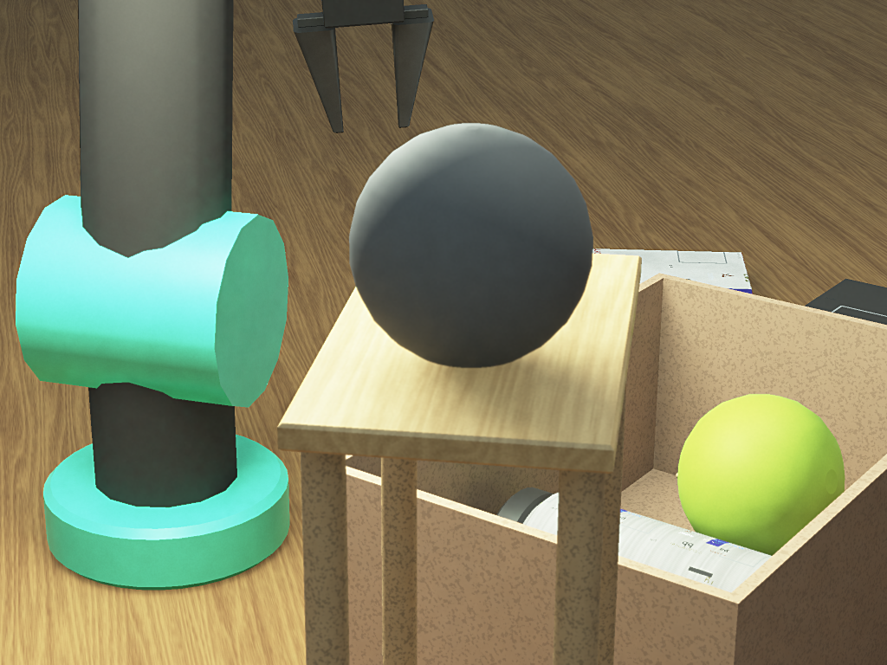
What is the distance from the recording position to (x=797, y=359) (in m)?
0.97

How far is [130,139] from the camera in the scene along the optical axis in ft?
2.85

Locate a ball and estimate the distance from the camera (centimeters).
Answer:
[471, 246], 46.4 centimeters

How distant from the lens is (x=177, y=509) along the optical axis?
36.52 inches

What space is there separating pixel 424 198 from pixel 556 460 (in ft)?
0.25

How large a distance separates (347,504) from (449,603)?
6.2cm

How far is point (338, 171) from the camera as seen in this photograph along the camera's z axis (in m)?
1.60

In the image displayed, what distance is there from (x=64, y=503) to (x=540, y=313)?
1.692 ft

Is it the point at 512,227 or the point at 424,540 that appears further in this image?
the point at 424,540

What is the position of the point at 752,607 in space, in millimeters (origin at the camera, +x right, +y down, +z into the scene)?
(117, 104, 689)

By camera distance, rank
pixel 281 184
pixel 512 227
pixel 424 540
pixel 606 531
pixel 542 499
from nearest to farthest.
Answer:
1. pixel 512 227
2. pixel 606 531
3. pixel 424 540
4. pixel 542 499
5. pixel 281 184

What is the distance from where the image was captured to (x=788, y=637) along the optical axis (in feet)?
2.39

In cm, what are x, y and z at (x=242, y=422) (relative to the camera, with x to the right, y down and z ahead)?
(-12.3, 5.5, 110.9)

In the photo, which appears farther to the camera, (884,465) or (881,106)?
(881,106)

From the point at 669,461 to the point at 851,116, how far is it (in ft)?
2.76

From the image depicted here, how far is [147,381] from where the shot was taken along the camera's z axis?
0.90 metres

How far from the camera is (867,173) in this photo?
1604 millimetres

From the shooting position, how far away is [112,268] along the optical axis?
88.4 cm
